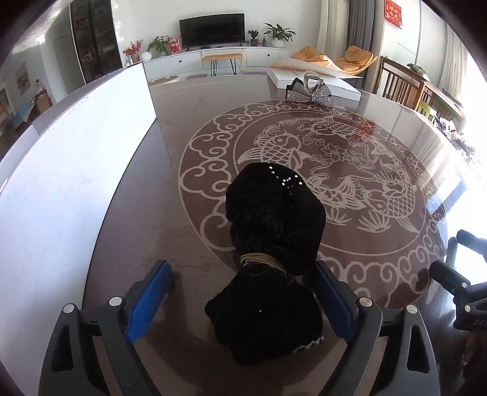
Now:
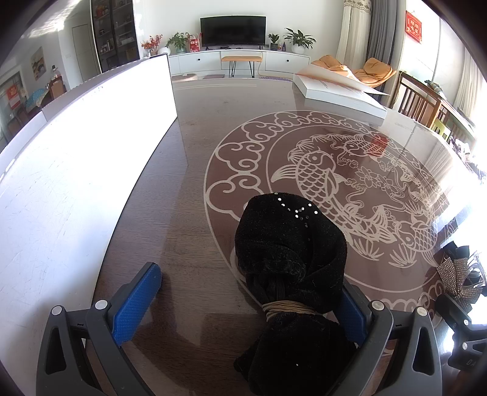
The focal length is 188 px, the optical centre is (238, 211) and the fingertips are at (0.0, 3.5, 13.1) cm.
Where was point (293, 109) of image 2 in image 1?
[265, 100]
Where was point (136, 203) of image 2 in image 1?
[121, 198]
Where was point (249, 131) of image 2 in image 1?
[220, 123]
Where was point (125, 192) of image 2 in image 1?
[111, 189]
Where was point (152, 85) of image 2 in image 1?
[131, 92]
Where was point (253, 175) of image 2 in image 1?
[221, 159]
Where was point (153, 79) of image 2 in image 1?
[132, 86]
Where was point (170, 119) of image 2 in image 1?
[150, 120]
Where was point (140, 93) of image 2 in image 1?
[120, 100]
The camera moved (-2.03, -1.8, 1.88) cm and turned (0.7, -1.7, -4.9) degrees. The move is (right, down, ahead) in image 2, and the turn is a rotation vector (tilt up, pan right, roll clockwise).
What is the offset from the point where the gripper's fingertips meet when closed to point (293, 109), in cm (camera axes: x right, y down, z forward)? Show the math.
Same point in image 1: (265, 100)
Lens distortion: too large to triangulate
Depth ≈ 25.9 cm
Right of the camera ≈ 8.8 cm
Down from the camera ≈ -16.2 cm
Offset = (right, down, depth) − fingertips = (8.8, -16.2, 25.9) − (0.0, 3.5, 13.1) = (8.8, -19.7, 12.8) cm
Would the fingertips close on that exact spot? no
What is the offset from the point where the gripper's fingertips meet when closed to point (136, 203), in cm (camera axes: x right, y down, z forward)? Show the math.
Same point in image 1: (121, 198)
Lens distortion: too large to triangulate
Depth ≈ 14.8 cm
Right of the camera ≈ -9.0 cm
Down from the camera ≈ -0.7 cm
Offset = (right, down, depth) − fingertips = (-9.0, -0.7, 14.8) − (0.0, 3.5, 13.1) = (-9.0, -4.2, 1.7) cm
Would the fingertips close on that exact spot? no
